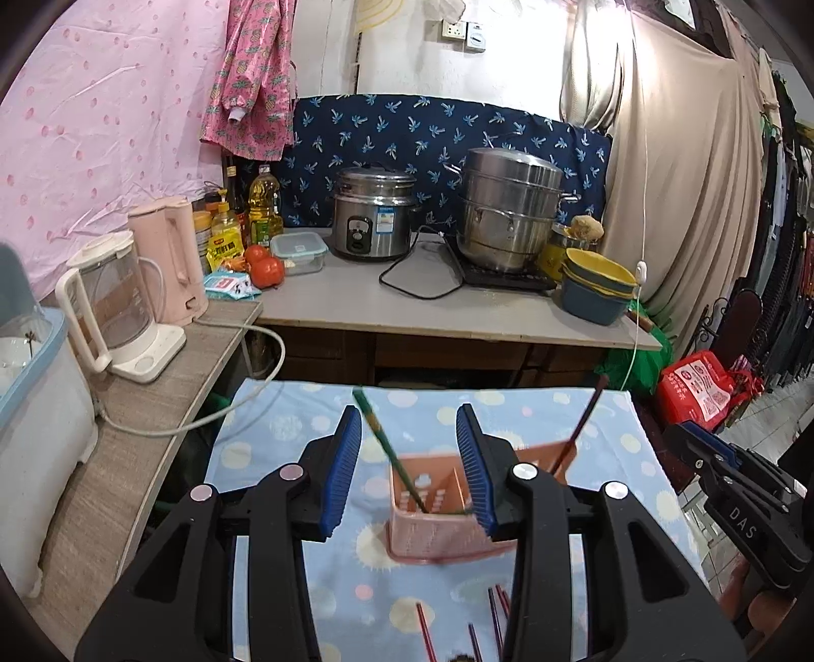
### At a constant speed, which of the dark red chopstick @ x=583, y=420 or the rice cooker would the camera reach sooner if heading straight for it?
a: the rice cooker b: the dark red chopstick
b: the dark red chopstick

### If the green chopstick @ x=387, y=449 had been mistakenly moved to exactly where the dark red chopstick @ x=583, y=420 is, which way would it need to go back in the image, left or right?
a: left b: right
a: left

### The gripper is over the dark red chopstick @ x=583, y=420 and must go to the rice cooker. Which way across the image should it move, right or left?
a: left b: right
a: left

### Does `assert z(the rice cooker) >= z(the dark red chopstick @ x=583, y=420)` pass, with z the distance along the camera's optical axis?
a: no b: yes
b: yes

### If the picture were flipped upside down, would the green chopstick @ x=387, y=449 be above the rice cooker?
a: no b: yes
b: yes

